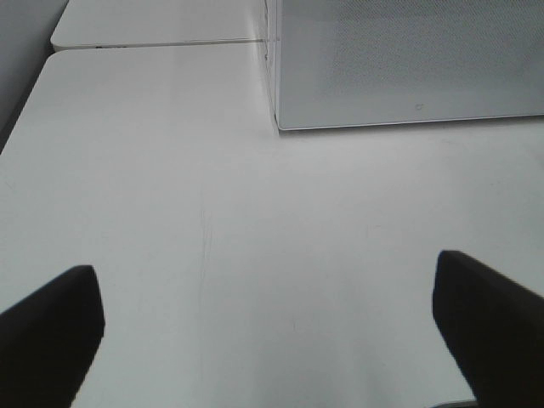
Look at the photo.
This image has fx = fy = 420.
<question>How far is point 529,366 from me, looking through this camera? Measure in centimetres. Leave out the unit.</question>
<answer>8.2</answer>
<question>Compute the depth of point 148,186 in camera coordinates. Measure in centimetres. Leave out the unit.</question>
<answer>48.8</answer>
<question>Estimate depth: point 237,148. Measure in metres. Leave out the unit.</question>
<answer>0.529</answer>
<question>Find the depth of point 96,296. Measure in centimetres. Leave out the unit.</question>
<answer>11.9</answer>
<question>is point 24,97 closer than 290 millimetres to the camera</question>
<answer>no</answer>
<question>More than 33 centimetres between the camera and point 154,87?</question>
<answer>yes</answer>
